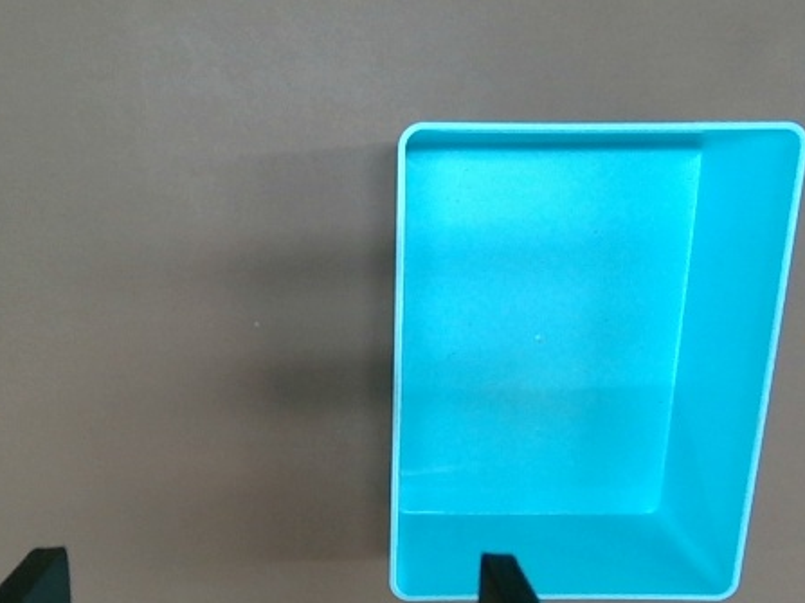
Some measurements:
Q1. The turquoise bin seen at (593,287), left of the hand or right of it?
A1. right

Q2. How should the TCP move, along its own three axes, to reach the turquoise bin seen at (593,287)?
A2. right 0.216m, up 0.041m and forward 0.368m

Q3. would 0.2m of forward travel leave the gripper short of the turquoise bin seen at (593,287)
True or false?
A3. true

